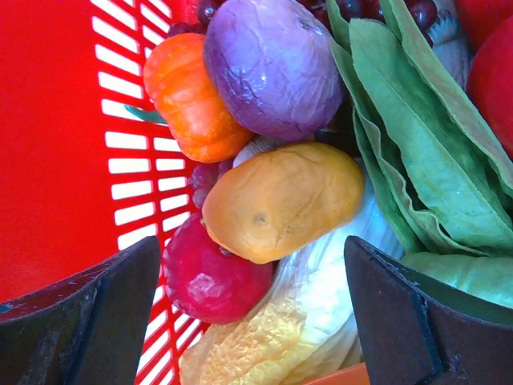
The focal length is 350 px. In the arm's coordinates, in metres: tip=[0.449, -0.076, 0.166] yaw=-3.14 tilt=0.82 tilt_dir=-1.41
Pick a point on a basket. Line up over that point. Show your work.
Basket: pixel (54, 176)
Where the gripper would land: (256, 238)
Offset right in the picture ≈ -0.090 m
Offset up in the picture ≈ 0.027 m
Picture right, in the arm's axes = (cos(yaw), sin(yaw)) = (cos(-3.14), sin(-3.14)) = (-1.000, -0.002)
Picture up, in the arm's axes = (-sin(yaw), cos(yaw)) = (0.002, -1.000)
Move = offset right · picture right + offset up · picture up = -0.090 · (-1.000, -0.002) + 0.027 · (0.002, -1.000) = (0.090, -0.027) m
Target = tip + move = (0.449, -0.076) + (0.090, -0.027) = (0.539, -0.103) m
Length of the move = √(0.090² + (-0.027)²) = 0.094 m
Lined up before the move (within 0.02 m)? 0.094 ≥ 0.02, so no
